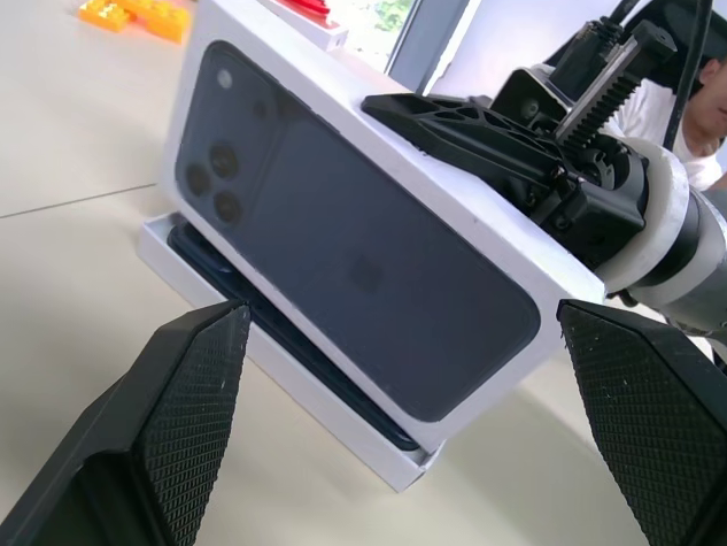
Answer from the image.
1. Judging from the image, how far is the spot at pixel [401, 431] from the printed white lid @ [354, 261]? Use millimeters.
around 78 mm
2. Depth to the printed white lid @ [354, 261], please. Use millimeters.
around 165 mm
3. What's the spatial distance between the phone @ [306, 344] and the shallow white cardboard box @ [323, 405]? Use millimeters.
around 27 mm
4. camera to the spot at pixel [365, 441] distance pls
Use millimeters.
around 190 mm
